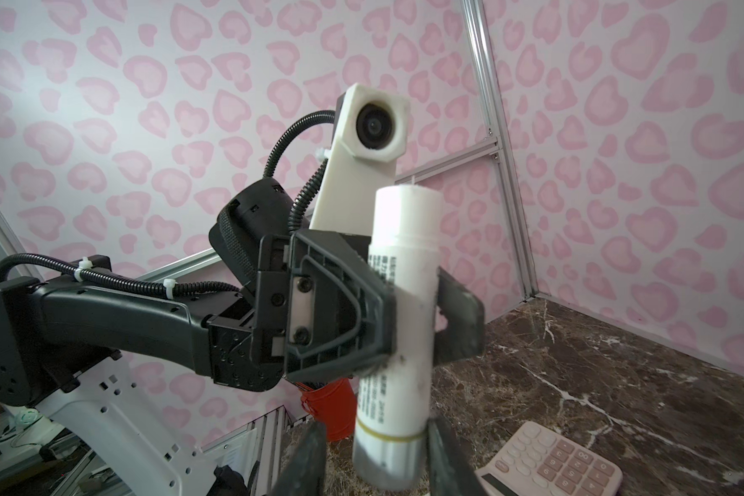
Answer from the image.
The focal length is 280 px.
Input: Would a person facing the camera need to reach to their right to get the pink calculator?
Output: no
Input: If a tool sits on the left side of the pink calculator in the camera's view and pushes it sideways, will the pink calculator move away from the gripper?
Output: yes
